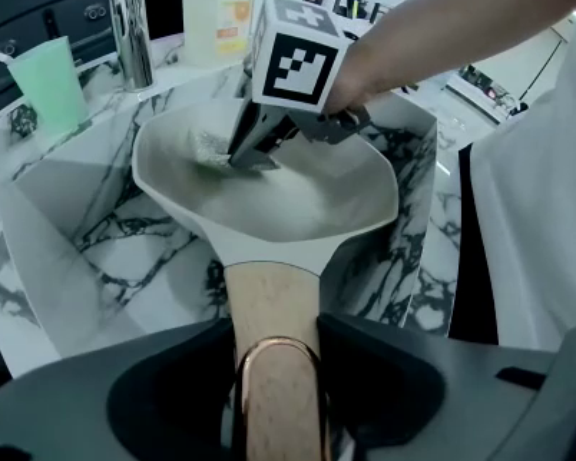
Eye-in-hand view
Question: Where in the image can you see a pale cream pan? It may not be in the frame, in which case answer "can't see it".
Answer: (295, 189)

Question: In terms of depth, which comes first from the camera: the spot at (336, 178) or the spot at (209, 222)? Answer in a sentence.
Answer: In the comparison between the spot at (336, 178) and the spot at (209, 222), the closer to the camera is the spot at (209, 222).

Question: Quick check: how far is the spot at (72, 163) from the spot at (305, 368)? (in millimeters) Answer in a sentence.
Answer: The straight-line distance between the spot at (72, 163) and the spot at (305, 368) is 297 millimetres.

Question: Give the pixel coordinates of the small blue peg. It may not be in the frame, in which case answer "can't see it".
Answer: can't see it

